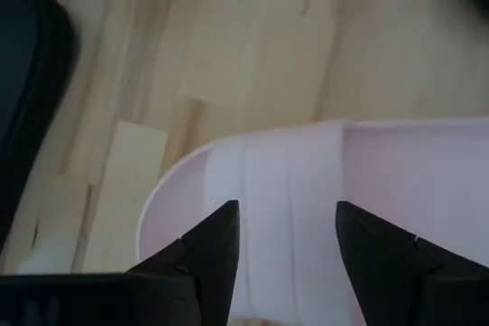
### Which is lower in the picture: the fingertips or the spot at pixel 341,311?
The spot at pixel 341,311

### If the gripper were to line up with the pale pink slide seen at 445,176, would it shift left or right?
right

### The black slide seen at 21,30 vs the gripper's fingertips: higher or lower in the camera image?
Higher

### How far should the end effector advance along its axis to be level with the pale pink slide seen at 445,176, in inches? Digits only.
2.4

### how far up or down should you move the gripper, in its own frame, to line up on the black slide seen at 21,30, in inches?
up by 2.9

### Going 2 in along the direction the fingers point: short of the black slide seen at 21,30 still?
Yes

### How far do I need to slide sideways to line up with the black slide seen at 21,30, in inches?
left by 6.8

